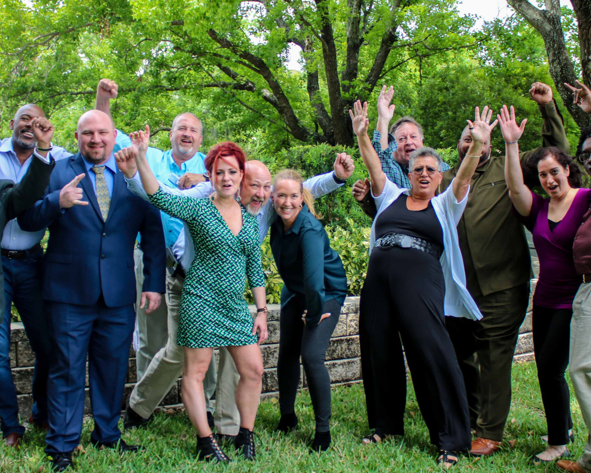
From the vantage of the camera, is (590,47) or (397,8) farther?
(397,8)

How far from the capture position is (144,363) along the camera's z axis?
4944 millimetres

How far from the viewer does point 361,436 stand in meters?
4.70

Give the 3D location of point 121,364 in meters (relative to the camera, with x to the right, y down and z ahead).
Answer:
(-1.16, 0.85, 4.25)

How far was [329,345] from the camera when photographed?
601cm

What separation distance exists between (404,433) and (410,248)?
1.38 metres

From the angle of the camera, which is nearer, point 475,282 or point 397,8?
point 475,282

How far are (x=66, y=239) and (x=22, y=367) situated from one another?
4.28 ft

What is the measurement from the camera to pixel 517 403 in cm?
570

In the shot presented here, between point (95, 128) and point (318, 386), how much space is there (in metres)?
2.25

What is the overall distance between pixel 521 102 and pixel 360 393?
1536 cm

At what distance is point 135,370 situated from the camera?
201 inches

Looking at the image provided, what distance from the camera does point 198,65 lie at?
1756 cm

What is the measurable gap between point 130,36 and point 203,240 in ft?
47.0

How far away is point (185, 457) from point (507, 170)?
2.82 m

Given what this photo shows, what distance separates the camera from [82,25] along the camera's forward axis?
18.2 m

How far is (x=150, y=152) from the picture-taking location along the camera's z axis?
16.4 ft

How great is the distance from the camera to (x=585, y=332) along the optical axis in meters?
3.80

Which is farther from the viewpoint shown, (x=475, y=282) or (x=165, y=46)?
(x=165, y=46)

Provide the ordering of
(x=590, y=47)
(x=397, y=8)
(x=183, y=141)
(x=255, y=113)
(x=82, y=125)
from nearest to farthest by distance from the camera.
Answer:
(x=82, y=125)
(x=183, y=141)
(x=590, y=47)
(x=397, y=8)
(x=255, y=113)

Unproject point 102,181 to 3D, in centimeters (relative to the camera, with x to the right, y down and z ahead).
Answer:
(-125, -36, 412)

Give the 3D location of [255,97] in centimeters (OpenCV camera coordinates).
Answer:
(-118, -415, 1896)

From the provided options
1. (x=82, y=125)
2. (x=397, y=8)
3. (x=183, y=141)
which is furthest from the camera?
(x=397, y=8)
